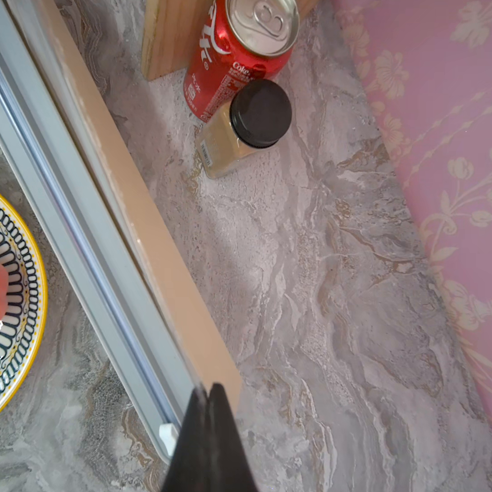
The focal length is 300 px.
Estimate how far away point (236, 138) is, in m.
0.222
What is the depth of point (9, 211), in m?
0.225
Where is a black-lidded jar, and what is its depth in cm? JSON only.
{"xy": [247, 125], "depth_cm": 20.6}
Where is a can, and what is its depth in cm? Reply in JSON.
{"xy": [247, 41], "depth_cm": 20.1}
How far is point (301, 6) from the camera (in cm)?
30.9
